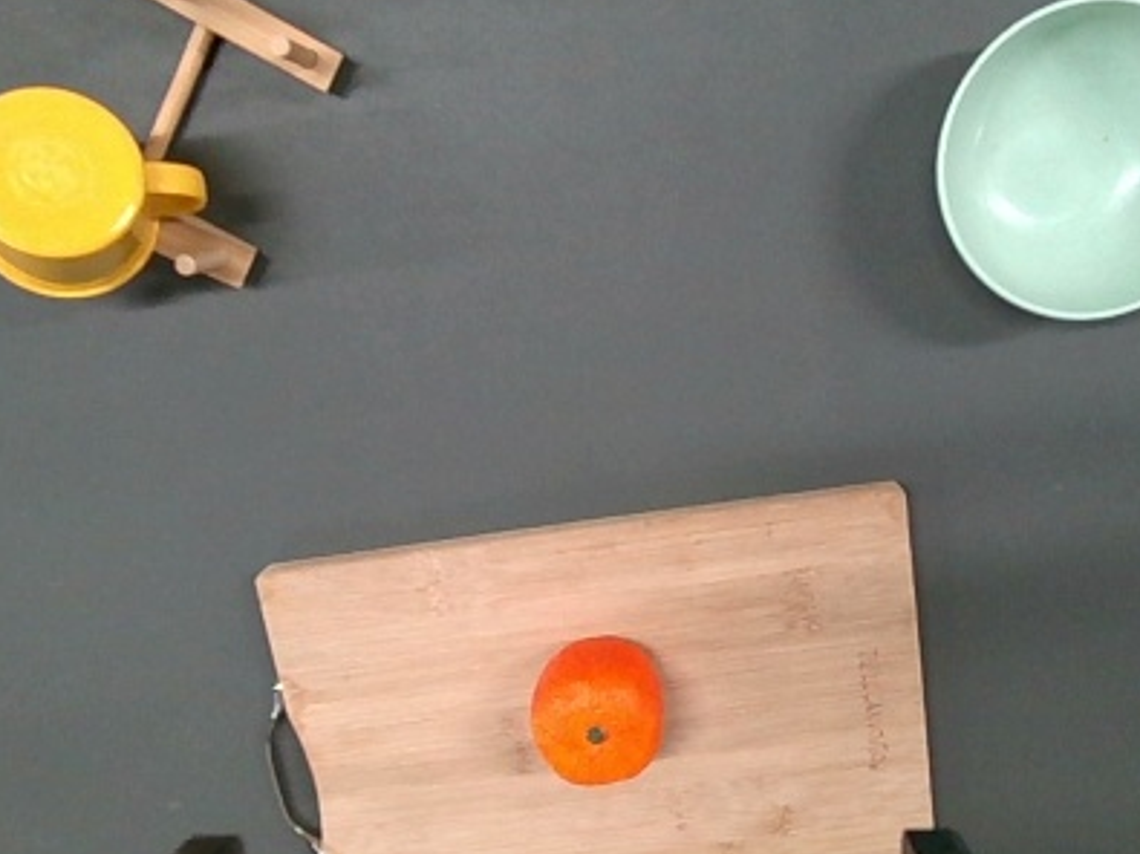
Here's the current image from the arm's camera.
width of the orange in scene ... 6 centimeters
